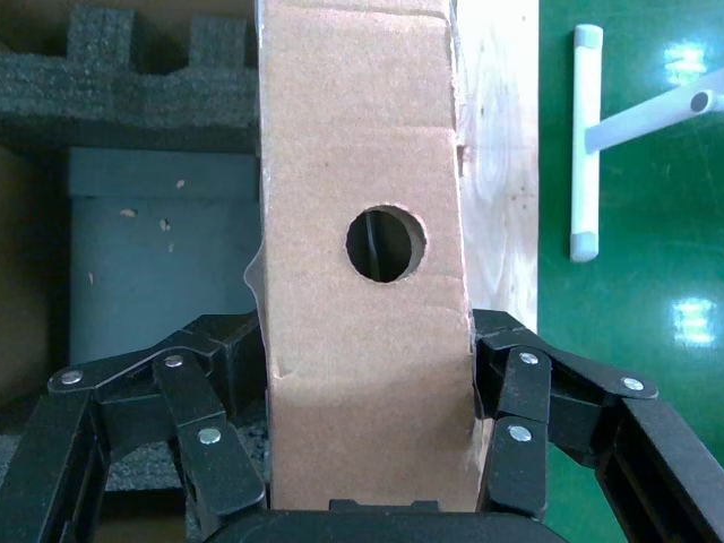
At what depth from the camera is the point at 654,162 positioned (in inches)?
50.84

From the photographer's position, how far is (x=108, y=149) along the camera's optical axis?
395 mm

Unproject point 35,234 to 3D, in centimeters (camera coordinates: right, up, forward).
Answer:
(-28.8, 3.3, 41.6)

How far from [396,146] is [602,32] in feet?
4.415

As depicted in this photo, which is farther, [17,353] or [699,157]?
[699,157]

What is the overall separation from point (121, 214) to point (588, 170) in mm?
1132

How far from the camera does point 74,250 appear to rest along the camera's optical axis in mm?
410

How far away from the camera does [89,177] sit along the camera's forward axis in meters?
0.395

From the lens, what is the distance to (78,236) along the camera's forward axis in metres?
0.409

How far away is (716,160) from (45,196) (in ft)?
5.006

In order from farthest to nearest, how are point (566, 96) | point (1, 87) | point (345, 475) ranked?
point (566, 96) > point (1, 87) > point (345, 475)

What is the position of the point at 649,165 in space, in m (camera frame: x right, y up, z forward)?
(0.724, 0.267, 1.289)

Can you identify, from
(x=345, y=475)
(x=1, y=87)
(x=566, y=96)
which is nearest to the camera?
(x=345, y=475)

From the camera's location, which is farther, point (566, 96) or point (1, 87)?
point (566, 96)

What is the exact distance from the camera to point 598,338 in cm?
128.1

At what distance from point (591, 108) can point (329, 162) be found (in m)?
1.283

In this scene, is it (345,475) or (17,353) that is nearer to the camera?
(345,475)

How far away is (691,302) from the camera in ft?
4.371

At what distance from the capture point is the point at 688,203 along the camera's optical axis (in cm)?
132.1

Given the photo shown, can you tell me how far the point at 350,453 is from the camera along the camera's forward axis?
0.118 metres

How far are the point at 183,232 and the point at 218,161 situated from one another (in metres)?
0.070

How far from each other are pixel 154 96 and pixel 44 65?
72 mm

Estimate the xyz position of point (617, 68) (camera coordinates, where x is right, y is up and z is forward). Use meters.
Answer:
(0.615, 0.492, 1.233)
